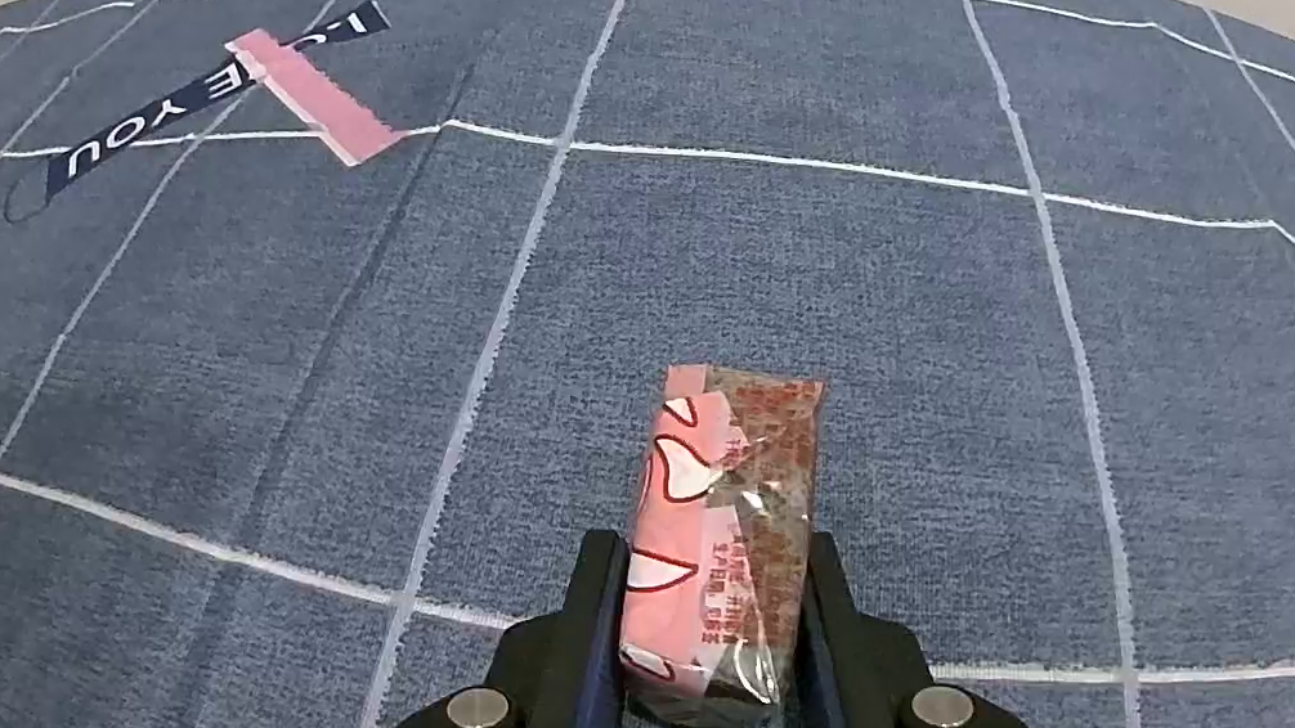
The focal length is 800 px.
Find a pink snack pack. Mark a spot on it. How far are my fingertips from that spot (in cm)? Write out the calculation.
Where the fingertips would meet: at (714, 575), depth ≈ 12.9 cm
Pink snack pack: at (720, 536), depth ≈ 10.3 cm
Forward = object depth − fingertip depth = 10.3 − 12.9 = -2.6 cm
Right of the fingertips ≈ 0.1 cm
Down from the fingertips ≈ -1.3 cm
Total distance = √(forward² + right² + down²) = √((-2.6)² + 0.1² + (-1.3)²) = 2.9 cm
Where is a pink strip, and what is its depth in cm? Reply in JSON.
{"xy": [291, 77], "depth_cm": 23.5}
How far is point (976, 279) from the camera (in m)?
0.176
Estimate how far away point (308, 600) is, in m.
0.124
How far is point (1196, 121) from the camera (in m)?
0.229
